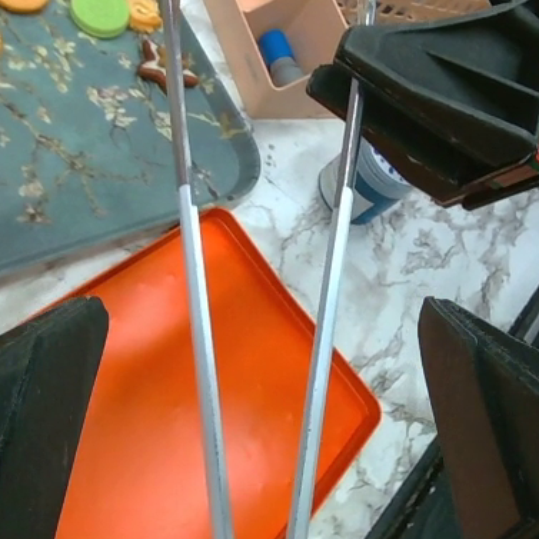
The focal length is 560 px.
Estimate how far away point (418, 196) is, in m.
0.567
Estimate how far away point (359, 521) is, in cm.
38.3
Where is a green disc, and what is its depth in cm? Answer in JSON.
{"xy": [100, 12], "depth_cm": 42.9}
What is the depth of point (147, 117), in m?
0.425
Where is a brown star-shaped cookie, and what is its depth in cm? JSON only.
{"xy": [152, 70], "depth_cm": 43.4}
